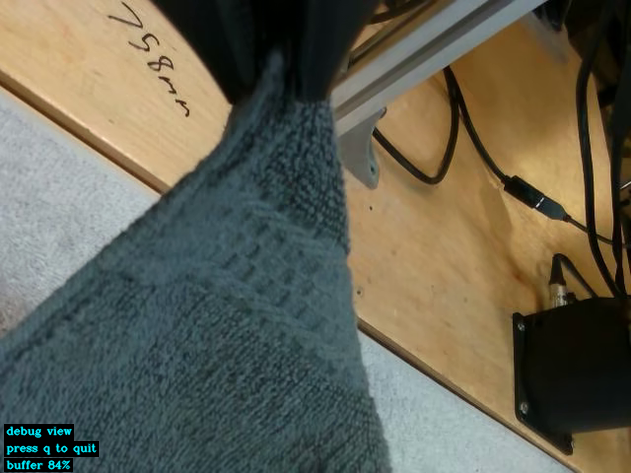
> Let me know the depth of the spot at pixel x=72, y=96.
25.8 cm
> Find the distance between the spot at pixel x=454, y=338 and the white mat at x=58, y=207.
29.8 cm
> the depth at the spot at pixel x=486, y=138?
63.4 cm
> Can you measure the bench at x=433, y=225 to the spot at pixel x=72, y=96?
30.1 cm
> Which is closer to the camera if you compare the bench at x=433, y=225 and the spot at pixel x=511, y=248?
the bench at x=433, y=225
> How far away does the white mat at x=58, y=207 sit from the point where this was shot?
22.8 cm
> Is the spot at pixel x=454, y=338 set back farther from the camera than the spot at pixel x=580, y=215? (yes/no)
no
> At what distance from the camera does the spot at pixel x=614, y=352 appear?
43.2 cm
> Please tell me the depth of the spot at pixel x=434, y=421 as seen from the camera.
37.9 cm
